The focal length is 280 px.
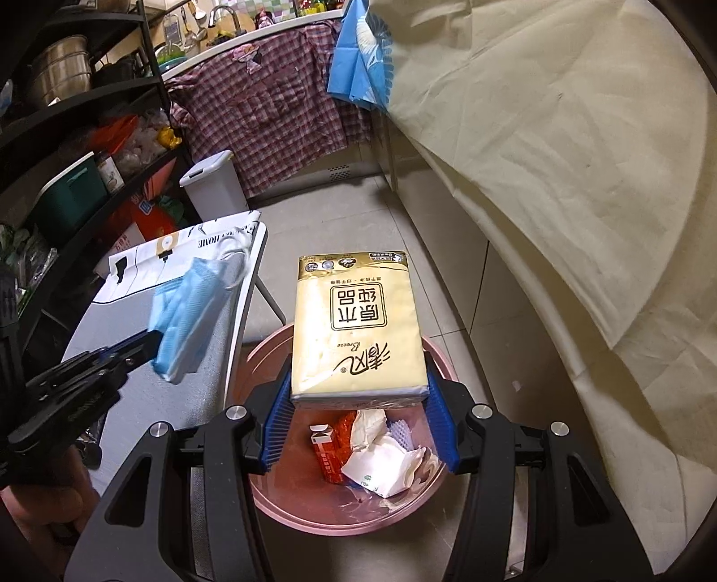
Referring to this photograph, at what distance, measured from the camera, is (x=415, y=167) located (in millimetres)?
567

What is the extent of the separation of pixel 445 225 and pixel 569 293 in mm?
392

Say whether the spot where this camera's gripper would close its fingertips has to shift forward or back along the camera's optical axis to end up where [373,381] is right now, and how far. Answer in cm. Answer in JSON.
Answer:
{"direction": "back", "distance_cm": 3.3}

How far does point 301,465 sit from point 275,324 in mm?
403

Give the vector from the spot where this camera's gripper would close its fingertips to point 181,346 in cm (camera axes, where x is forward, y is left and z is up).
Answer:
(3.1, 12.4, 0.0)

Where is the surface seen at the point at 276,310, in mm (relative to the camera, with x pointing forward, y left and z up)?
(590, 180, -37)

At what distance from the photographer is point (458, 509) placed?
1.114 feet

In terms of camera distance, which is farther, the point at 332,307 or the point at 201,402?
the point at 201,402

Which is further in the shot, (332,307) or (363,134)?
(363,134)

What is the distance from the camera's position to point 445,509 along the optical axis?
0.346 metres

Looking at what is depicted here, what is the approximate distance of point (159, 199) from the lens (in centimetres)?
84.5

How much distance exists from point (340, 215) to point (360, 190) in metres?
0.214

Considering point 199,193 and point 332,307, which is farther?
point 199,193

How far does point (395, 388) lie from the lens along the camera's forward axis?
95 millimetres

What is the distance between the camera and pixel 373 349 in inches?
4.08

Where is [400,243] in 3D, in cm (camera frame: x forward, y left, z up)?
(85.4, -13.5, 15.9)

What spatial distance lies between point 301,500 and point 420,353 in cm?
29.8

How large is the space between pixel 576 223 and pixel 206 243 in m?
0.509

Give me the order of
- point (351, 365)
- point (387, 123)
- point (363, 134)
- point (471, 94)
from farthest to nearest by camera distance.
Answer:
point (363, 134), point (387, 123), point (471, 94), point (351, 365)

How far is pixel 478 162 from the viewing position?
0.577 ft

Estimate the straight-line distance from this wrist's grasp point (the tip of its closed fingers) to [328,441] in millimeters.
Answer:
345

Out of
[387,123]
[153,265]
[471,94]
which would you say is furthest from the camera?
[387,123]

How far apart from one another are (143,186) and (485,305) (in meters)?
1.093

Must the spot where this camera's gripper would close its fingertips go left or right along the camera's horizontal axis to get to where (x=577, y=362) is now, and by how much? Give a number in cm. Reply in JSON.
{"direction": "right", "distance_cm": 11.7}

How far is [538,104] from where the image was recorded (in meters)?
0.098

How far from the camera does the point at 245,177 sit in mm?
1095

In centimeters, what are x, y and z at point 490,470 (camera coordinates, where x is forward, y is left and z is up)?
(5.0, -3.2, -4.2)
